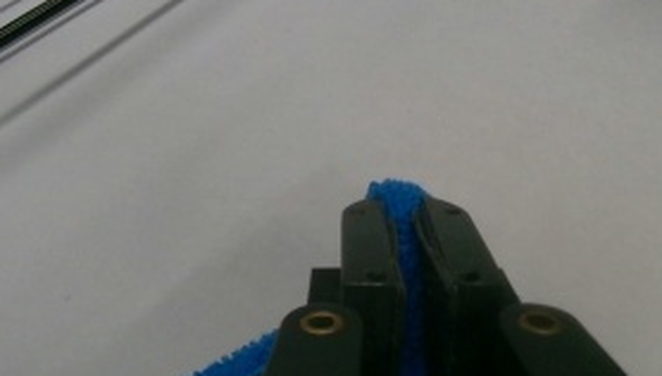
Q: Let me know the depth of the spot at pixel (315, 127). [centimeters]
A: Roughly 16.1 cm.
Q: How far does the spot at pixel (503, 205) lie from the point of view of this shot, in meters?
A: Roughly 0.151 m.
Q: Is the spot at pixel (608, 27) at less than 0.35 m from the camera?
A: Yes.
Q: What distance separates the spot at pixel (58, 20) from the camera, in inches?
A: Roughly 6.9 in.
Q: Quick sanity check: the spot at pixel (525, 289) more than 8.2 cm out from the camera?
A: Yes.
